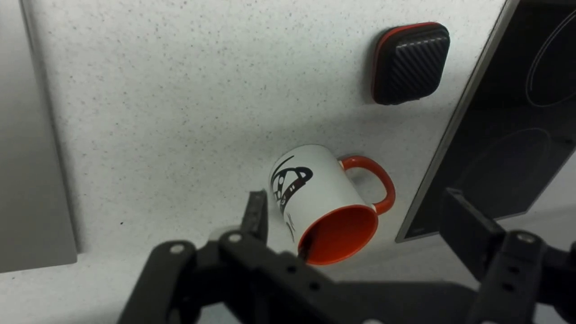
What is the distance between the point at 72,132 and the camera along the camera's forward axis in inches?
10.50

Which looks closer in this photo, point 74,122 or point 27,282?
point 74,122

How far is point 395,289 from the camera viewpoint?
0.093 meters

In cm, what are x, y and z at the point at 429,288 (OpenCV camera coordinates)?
(4.0, 3.5, 9.3)

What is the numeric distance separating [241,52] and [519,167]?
0.494 meters

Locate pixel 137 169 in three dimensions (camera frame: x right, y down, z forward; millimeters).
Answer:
(-141, 6, 307)

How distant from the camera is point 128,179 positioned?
310 mm

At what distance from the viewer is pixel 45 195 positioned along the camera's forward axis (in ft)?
0.916

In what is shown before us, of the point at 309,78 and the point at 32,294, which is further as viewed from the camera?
the point at 32,294

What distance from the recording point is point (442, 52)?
0.307 meters

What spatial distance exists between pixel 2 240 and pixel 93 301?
146mm

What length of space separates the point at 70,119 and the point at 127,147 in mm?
47

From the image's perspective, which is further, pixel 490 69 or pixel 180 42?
pixel 490 69

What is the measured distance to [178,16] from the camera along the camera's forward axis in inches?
9.49

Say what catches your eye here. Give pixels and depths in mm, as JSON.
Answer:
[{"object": "white mug", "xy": [324, 193], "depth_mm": 302}]

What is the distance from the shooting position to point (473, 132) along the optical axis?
1.430 feet

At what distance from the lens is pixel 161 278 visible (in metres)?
0.095

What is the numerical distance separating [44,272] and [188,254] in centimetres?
33.9
